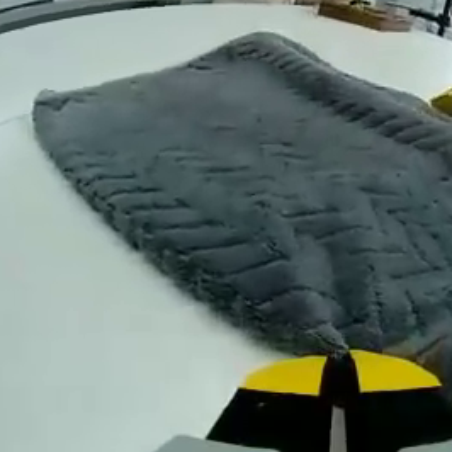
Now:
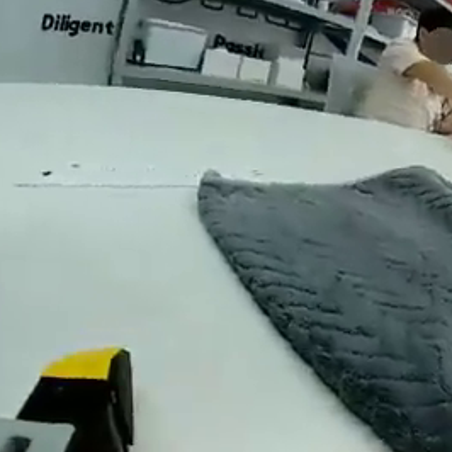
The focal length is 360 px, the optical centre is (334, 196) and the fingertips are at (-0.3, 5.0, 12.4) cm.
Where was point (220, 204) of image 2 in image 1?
[51, 119]
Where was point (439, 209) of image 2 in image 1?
[280, 69]
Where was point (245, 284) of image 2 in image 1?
[76, 188]
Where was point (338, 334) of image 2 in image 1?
[158, 211]
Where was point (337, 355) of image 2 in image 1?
[158, 235]
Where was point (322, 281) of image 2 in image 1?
[143, 163]
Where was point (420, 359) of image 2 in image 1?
[243, 219]
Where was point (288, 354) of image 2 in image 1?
[120, 248]
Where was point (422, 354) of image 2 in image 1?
[245, 214]
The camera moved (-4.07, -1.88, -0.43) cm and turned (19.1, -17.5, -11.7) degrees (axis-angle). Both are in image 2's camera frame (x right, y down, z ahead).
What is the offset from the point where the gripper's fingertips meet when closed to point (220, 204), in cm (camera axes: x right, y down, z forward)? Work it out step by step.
In image 1: (51, 119)
Lens distortion: too large to triangulate
Depth: about 27.0 cm
Right of the camera: about -8.9 cm
Down from the camera: about 0.6 cm
Offset = (right, down, depth) - fingertips = (-8.9, 0.6, 27.0) - (-0.3, 5.0, 12.4) = (-8.6, -4.4, 14.6) cm
Would the fingertips close on that exact spot? no
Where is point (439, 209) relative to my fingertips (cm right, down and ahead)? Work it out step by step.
In image 1: (280, 69)
Lens distortion: too large to triangulate
Depth: about 35.2 cm
Right of the camera: about 10.6 cm
Down from the camera: about 1.3 cm
Offset = (right, down, depth) - fingertips = (10.6, 1.3, 35.2) - (-0.3, 5.0, 12.4) = (10.9, -3.7, 22.8) cm
Would the fingertips close on that exact spot? no
